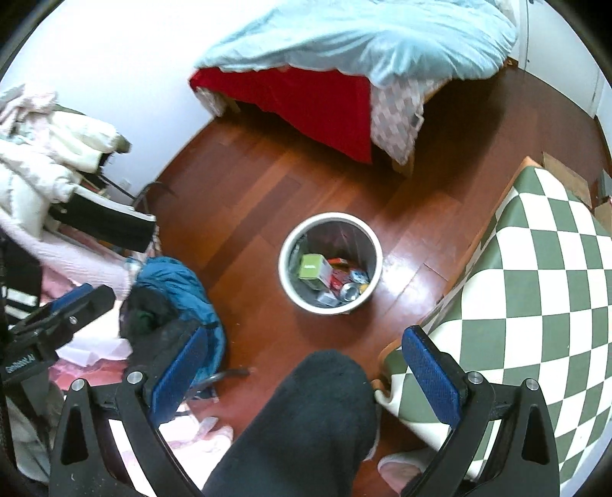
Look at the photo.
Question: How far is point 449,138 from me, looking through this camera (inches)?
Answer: 33.5 inches from the camera.

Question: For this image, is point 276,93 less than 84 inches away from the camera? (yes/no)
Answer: Yes.

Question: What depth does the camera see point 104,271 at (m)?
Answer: Roughly 0.554 metres from the viewpoint.

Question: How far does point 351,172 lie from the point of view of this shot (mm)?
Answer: Estimated at 957 millimetres.

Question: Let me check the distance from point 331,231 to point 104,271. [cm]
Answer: Roughly 72.3 centimetres in a straight line.

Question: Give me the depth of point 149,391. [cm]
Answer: About 5.9 centimetres from the camera.

